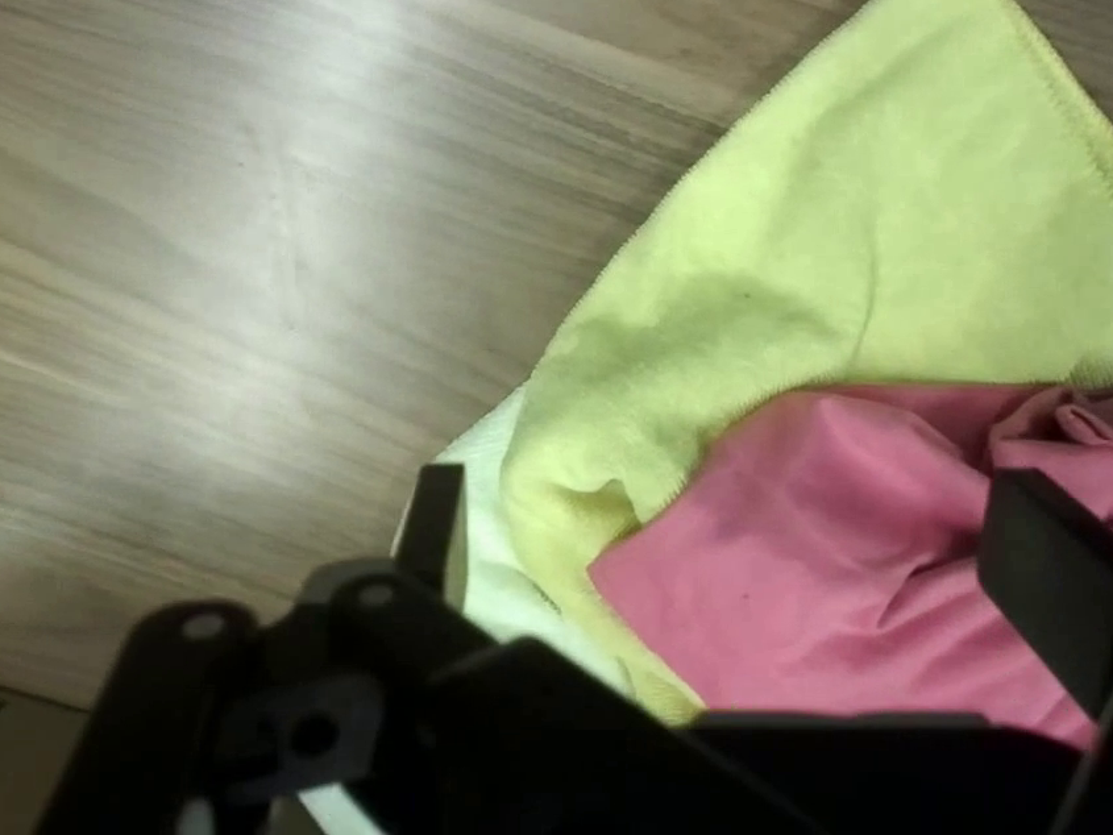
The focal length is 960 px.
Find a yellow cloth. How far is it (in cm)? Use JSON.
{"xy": [889, 237], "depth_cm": 32.9}
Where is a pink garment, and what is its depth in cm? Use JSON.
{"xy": [796, 589], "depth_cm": 29.3}
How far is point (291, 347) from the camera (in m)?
0.358
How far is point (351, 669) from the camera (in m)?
0.109
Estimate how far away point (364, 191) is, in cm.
34.5
